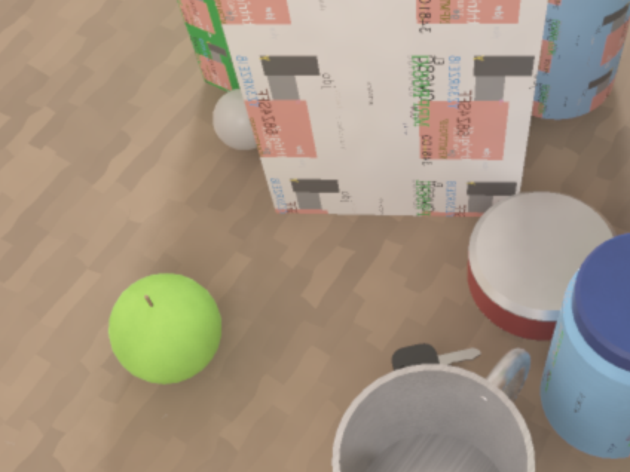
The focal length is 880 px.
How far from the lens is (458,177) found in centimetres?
51.1

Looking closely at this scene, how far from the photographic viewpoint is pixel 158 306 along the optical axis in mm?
473

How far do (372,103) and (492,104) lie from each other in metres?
0.062

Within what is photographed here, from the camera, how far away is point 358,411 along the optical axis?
1.310ft

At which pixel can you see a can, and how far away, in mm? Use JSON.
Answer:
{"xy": [531, 259], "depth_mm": 486}

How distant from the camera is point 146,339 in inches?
18.44

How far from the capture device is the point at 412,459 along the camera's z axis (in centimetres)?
46.6

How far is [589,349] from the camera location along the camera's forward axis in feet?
1.238

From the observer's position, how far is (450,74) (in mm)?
437

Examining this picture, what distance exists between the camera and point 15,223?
0.584 metres

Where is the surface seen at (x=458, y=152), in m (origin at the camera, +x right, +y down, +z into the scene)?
(0.080, -0.047, 0.490)

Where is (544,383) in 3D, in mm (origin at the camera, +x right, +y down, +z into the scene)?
(121, 78, 457)
